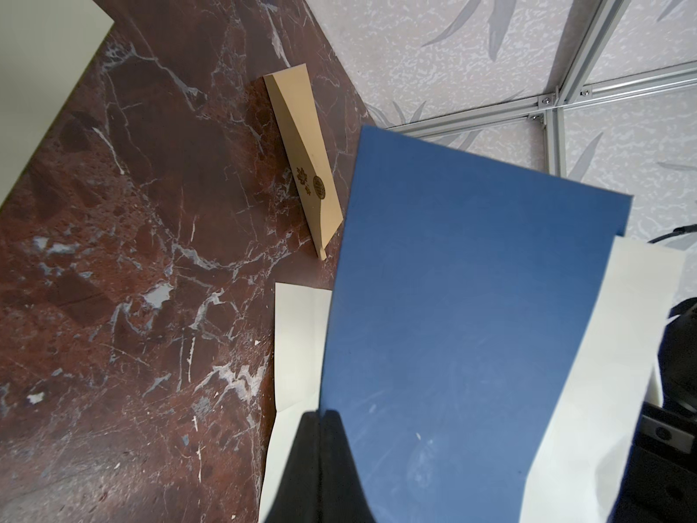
Prompt: Please state the horizontal and vertical adjustment that aligns the gripper's axis with the paper at (574, 478).
Response: right by 3.9 inches; down by 1.4 inches

Prompt: Please tell me the depth of the paper at (574, 478) as seen from the camera.
Response: approximately 4.5 inches

